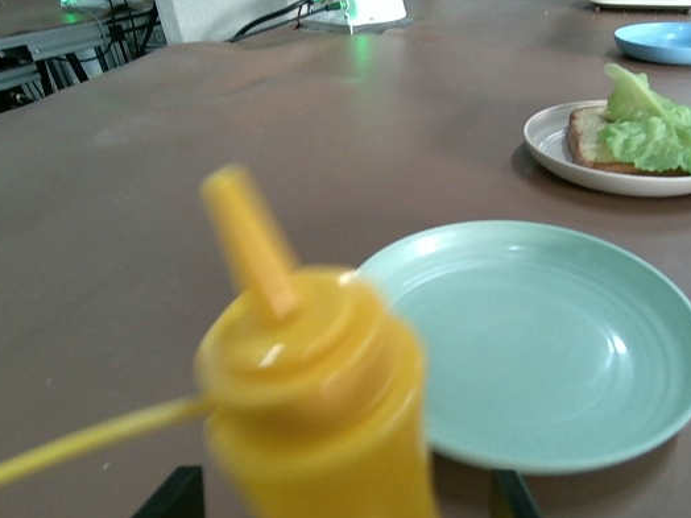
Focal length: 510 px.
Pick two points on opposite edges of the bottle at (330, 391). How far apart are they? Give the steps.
True size ≈ 4.6 cm
Endpoints: (208, 413), (424, 375)
Apparent size = sqrt((424 - 208)^2 + (413 - 375)^2) = 219 px
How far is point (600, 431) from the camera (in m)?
0.237
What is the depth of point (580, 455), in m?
0.217
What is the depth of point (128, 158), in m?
0.552
